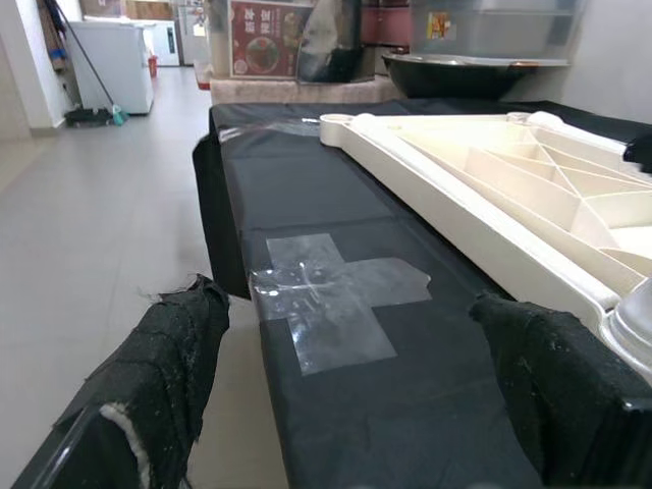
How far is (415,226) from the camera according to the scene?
1.253 feet

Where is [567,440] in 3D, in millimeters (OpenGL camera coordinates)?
(40, -34, -69)

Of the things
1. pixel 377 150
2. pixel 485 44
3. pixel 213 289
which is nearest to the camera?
pixel 213 289

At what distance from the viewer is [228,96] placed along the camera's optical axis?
1.12 meters

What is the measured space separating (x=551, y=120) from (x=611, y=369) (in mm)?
614

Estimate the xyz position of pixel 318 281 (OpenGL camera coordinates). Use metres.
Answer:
(-0.009, -0.029, -0.298)

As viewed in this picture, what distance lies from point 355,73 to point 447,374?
1161mm

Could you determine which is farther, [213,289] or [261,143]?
[261,143]

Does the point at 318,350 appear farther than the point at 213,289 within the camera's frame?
Yes

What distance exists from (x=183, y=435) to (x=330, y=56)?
1213 mm

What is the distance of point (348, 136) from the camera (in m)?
0.55

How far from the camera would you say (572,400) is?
0.224ft

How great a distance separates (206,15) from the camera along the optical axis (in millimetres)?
1090

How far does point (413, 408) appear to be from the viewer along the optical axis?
0.20 metres

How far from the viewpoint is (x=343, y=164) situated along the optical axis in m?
0.53

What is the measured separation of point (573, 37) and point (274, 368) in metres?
1.06

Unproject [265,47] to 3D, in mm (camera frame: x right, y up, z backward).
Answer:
(-176, 525, -1119)

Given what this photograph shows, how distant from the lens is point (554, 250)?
27.2 centimetres

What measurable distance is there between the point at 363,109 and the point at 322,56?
0.42m

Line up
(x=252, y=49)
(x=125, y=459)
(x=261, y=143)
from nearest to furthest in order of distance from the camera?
(x=125, y=459)
(x=261, y=143)
(x=252, y=49)

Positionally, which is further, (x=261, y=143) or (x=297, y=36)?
(x=297, y=36)

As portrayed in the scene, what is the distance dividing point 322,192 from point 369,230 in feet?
0.31

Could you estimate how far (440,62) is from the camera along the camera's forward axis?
2.983 ft
